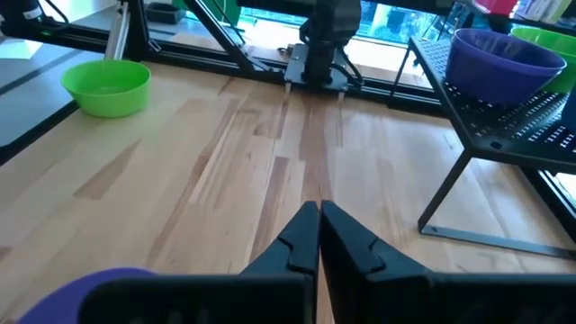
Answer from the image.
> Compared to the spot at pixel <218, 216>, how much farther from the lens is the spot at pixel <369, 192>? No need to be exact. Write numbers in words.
Six centimetres.
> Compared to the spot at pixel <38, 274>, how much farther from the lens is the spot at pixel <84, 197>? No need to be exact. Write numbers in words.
Seven centimetres.
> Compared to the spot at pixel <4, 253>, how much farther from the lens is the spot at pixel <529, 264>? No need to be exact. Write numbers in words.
Seven centimetres.
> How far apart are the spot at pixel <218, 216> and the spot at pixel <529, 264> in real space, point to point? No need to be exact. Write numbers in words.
Thirty-seven centimetres.
